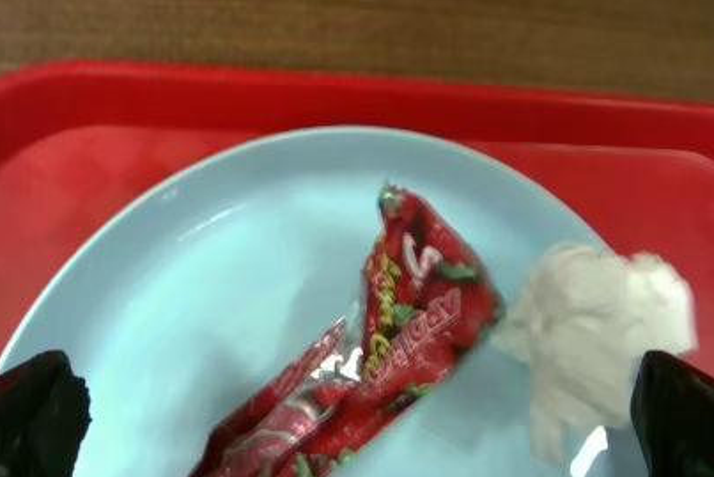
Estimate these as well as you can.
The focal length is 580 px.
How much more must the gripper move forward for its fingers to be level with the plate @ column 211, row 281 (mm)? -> I'd say 58 mm.
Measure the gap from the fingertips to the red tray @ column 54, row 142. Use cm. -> I estimate 11.9 cm.
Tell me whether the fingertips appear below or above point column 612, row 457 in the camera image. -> The fingertips appear above point column 612, row 457 in the camera image.
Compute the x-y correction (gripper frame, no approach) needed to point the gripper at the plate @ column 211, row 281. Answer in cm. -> Move 4.0 cm left and 2.2 cm down.
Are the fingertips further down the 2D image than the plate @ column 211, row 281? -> Yes.
